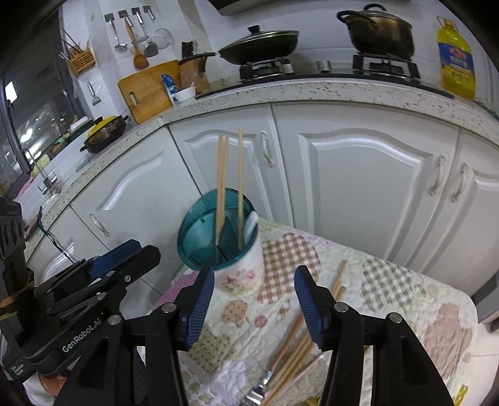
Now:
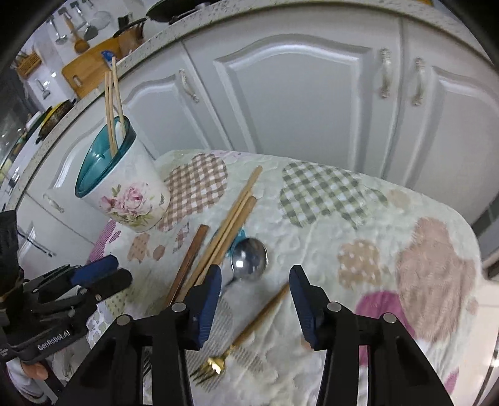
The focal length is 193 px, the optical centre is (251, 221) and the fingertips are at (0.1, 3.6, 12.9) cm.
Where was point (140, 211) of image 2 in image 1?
[248, 286]
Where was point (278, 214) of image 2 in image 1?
[360, 301]
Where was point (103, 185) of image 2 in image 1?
[233, 268]
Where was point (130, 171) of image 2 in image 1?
[254, 258]
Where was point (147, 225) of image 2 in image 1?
[245, 294]
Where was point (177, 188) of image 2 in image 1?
[271, 263]
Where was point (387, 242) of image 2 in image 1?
[422, 321]
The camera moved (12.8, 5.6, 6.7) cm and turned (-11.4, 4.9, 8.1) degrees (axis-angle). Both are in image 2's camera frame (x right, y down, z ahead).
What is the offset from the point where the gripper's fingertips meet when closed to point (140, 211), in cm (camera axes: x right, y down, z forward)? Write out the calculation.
Match in image 1: (248, 286)
Lens distortion: too large to triangulate
Depth by eye ~ 22.6 cm
Right of the camera ~ -14.9 cm
Down from the camera ~ -1.4 cm
From the fingertips = (right, down, depth) - fingertips = (-14.9, -1.4, 22.6) - (0.1, 3.6, 12.9) = (-15.0, -5.0, 9.7) cm
Would the fingertips close on that exact spot? no
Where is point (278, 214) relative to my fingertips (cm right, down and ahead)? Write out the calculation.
Match in image 1: (360, 301)
Lens distortion: too large to triangulate
Depth by eye ~ 20.6 cm
Right of the camera = (x - centre x) * depth / focal length = (278 - 251) * 20.6 / 193 = 2.9 cm
Down from the camera = (y - centre y) * depth / focal length = (214 - 221) * 20.6 / 193 = -0.7 cm
From the fingertips = (right, down, depth) - fingertips = (2.9, -0.7, 20.6) - (0.1, 3.6, 12.9) = (2.8, -4.3, 7.7) cm
Would the fingertips close on that exact spot? no
